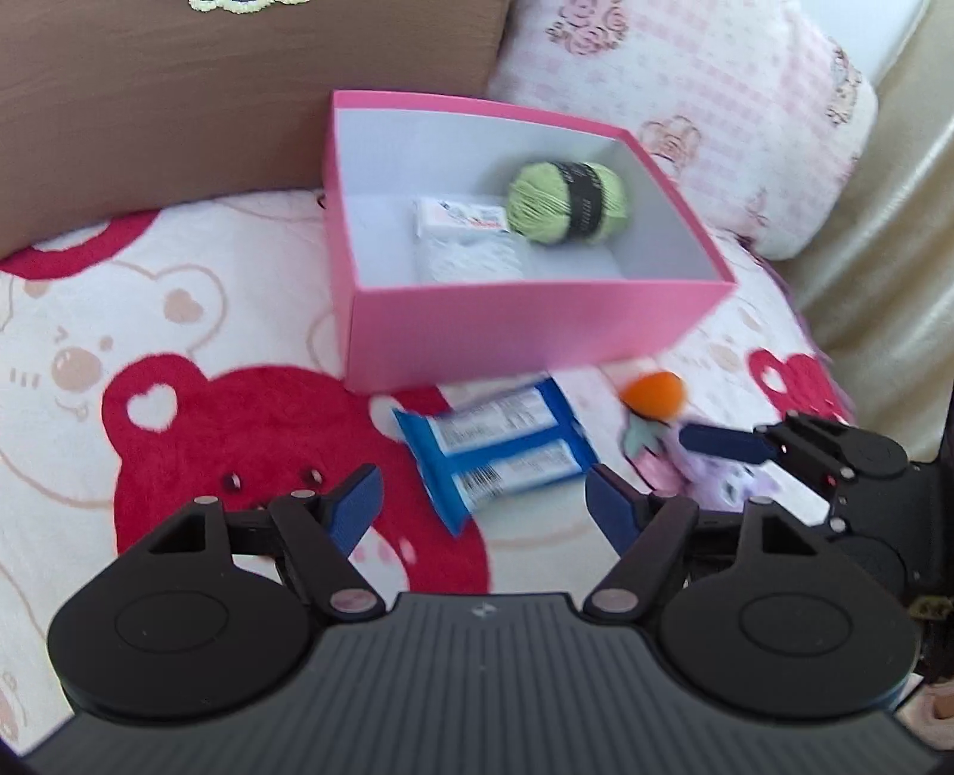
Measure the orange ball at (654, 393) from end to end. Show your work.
Real size ≈ 4.1 cm
Endpoints: (641, 416), (667, 371)
Size in pixels = √((667 - 641)² + (416 - 371)²) = 52 px
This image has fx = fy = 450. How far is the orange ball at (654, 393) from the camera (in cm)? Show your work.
Depth = focal length · real size / size in pixels = 450 · 4.1 / 52 = 35.5 cm
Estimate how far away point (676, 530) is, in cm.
7.7
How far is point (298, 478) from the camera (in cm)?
24.0
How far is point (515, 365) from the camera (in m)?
0.309
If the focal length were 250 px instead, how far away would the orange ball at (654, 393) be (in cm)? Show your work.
Depth = focal length · real size / size in pixels = 250 · 4.1 / 52 = 19.7 cm
